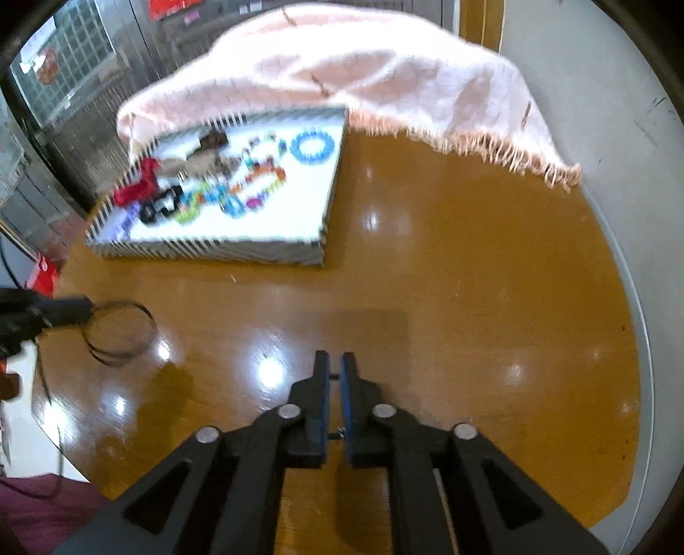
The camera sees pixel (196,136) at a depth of 0.326 metres.
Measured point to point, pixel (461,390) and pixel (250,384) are 0.150 metres apart.
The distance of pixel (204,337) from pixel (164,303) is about 0.064 metres.
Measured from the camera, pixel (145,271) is 0.237 metres away.
